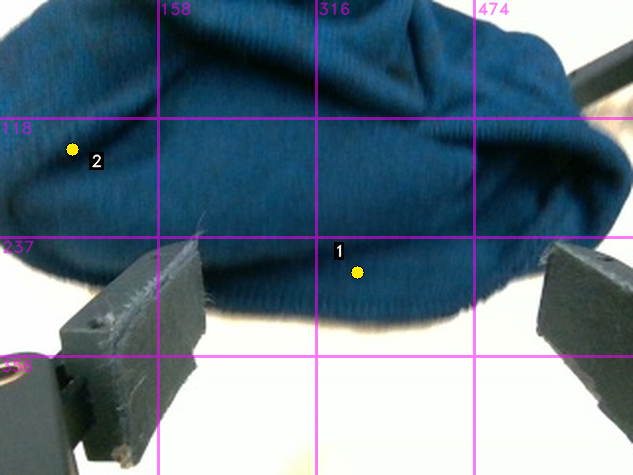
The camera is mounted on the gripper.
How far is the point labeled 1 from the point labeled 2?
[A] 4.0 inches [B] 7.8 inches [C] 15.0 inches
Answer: A
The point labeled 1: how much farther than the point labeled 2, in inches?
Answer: 0.9 inches
